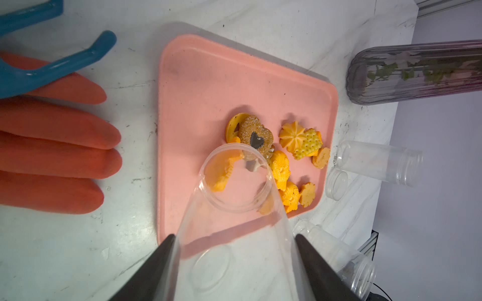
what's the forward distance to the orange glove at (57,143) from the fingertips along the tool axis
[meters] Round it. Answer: Around 0.05 m forward.
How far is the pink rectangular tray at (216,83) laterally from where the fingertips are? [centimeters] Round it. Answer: I'd say 2 cm left.
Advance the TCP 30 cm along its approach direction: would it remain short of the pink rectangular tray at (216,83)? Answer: No
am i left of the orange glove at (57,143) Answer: No
